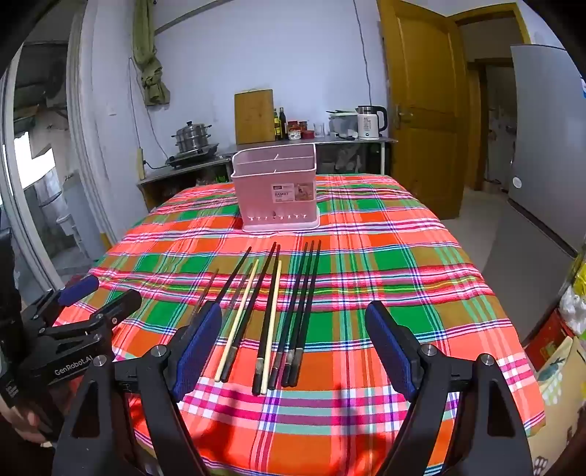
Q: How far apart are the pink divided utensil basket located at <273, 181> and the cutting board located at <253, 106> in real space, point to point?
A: 5.0 feet
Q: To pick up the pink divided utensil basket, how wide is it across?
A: 0.5 feet
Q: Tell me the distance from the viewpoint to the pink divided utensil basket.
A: 1.2 feet
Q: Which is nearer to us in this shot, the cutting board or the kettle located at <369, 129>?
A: the kettle
